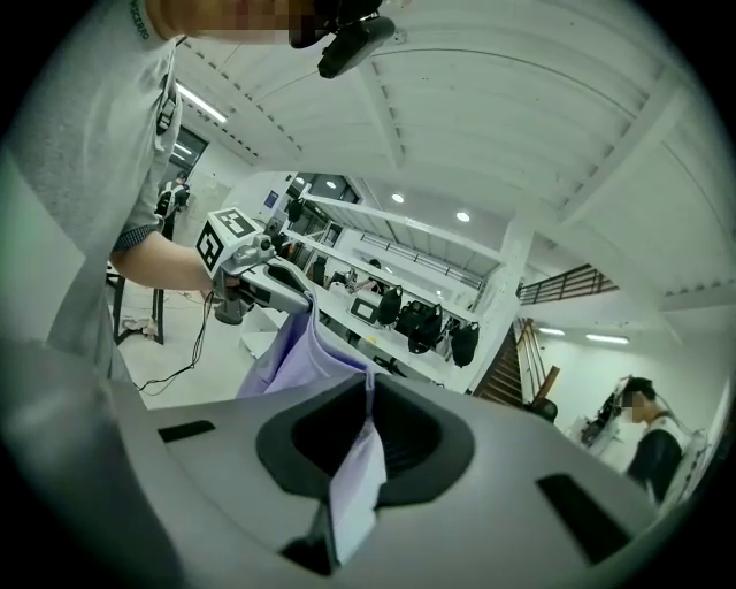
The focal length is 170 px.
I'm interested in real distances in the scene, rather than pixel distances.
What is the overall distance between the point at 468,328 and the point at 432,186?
171.2 cm

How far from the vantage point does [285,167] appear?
102.13 inches

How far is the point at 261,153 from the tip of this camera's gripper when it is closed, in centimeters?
396.5

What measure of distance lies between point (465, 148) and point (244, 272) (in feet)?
6.236

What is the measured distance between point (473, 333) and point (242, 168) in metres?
4.930

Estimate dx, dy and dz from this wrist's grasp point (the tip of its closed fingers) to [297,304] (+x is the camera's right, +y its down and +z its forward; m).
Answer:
(-0.086, -0.037, 0.104)

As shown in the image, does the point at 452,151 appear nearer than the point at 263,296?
No

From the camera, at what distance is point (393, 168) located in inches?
70.94

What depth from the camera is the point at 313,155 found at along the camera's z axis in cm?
209.7

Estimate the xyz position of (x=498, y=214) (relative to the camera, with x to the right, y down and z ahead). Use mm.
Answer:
(1360, -819, 1517)

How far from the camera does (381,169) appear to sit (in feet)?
6.262

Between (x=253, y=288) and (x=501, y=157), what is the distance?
6.403 ft

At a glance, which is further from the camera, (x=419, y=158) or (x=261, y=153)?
(x=261, y=153)

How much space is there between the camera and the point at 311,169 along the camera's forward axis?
7.987ft

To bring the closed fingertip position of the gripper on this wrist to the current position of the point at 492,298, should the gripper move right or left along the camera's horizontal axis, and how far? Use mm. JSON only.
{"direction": "right", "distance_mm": 730}

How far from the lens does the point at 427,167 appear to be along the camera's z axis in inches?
63.19

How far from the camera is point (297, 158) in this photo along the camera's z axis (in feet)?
7.371

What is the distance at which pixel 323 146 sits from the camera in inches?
72.98

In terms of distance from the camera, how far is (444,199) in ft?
5.885

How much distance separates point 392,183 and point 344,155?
741 millimetres

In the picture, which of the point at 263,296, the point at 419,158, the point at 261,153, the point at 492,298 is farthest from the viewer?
the point at 261,153

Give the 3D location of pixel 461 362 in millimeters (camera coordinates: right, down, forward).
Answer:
(501, 396, 856)

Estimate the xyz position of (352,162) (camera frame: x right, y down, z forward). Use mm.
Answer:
(-243, -1698, 1981)

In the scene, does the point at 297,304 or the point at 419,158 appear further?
the point at 419,158

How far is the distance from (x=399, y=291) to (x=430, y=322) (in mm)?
290

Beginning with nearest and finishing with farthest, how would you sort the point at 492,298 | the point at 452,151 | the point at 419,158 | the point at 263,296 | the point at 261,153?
the point at 263,296, the point at 492,298, the point at 452,151, the point at 419,158, the point at 261,153
